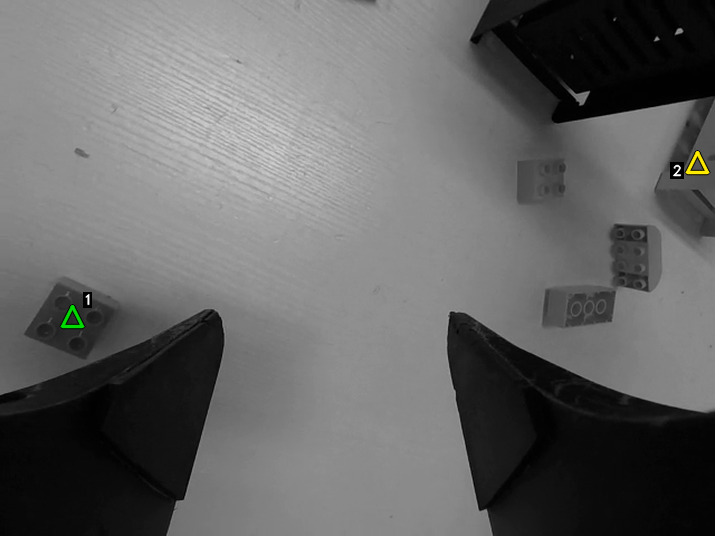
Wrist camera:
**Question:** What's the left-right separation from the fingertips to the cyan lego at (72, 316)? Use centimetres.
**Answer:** Just about 13.9 centimeters to the left.

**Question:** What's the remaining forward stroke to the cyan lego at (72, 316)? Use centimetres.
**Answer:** 4.2 centimeters.

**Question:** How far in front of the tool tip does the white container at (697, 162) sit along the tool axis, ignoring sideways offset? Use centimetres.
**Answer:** It's 25.7 centimeters.

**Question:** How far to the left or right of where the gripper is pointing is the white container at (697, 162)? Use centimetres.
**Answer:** Approximately 32.9 centimeters to the right.

